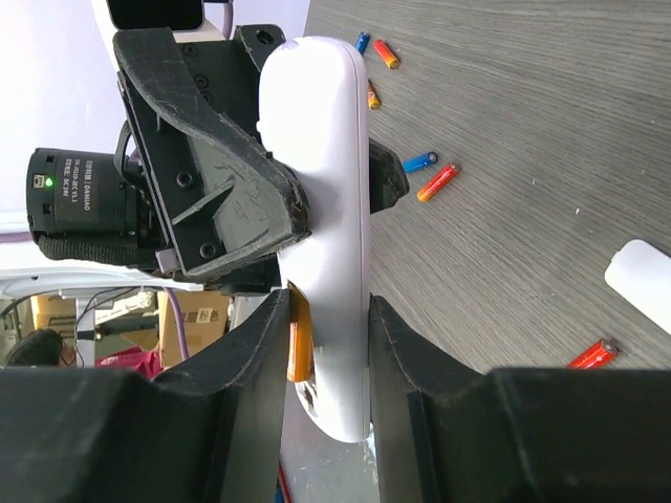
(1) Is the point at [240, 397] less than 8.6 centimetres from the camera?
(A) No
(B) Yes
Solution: (B) Yes
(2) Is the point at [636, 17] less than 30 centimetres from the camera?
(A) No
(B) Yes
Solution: (B) Yes
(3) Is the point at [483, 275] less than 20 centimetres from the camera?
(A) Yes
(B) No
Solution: (B) No
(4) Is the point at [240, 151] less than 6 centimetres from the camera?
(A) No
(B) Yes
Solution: (A) No
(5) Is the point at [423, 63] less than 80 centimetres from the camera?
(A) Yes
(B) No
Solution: (A) Yes
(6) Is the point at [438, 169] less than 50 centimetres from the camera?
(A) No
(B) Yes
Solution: (B) Yes
